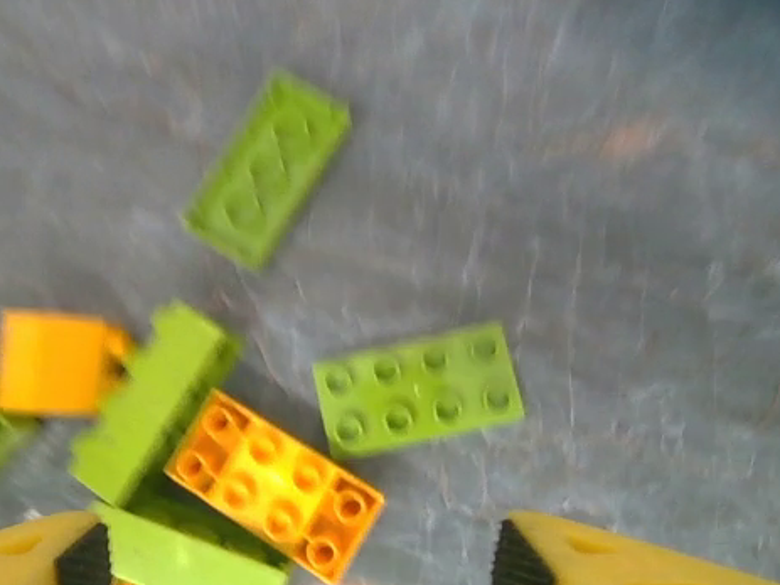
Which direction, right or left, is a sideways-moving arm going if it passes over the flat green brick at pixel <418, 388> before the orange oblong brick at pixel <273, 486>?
Left.
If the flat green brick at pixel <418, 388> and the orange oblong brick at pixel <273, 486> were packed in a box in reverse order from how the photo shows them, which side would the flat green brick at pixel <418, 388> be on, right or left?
Left.
